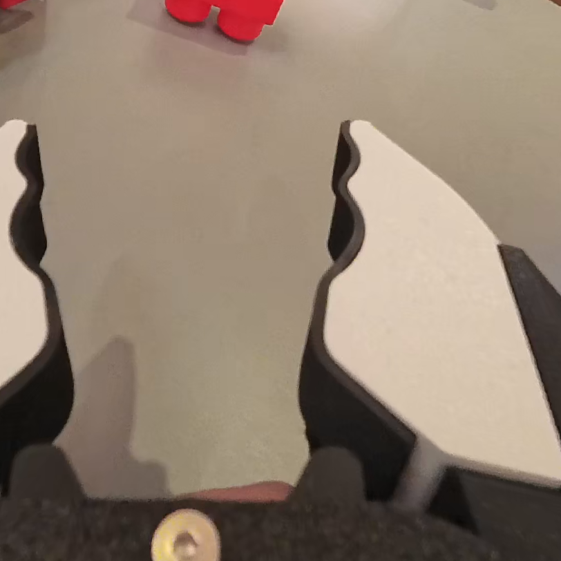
[request] Which of these is closer to the viewer: the surface at x=314, y=399 or the surface at x=130, y=134?
[reply] the surface at x=314, y=399
[request] Report the depth value at the surface at x=227, y=441. Answer in cm.
[reply] 20.3 centimeters
[request] The surface at x=67, y=94 — depth (cm)?
[reply] 23.7 centimeters
